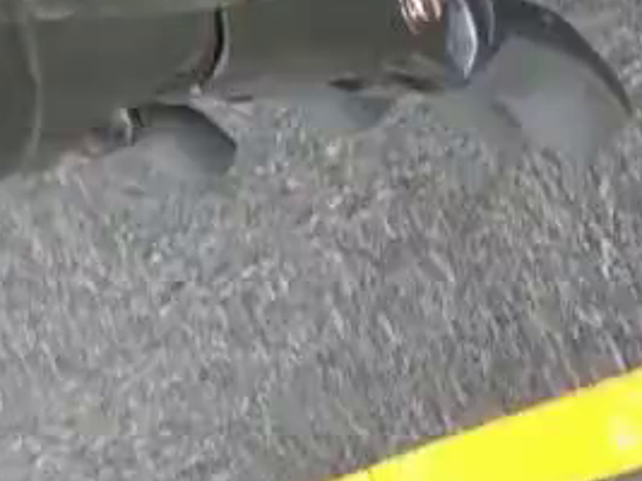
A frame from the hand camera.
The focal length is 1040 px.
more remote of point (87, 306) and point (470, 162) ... point (87, 306)
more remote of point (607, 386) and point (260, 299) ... point (260, 299)
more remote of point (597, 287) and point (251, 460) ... point (251, 460)
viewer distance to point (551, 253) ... 68.1 cm
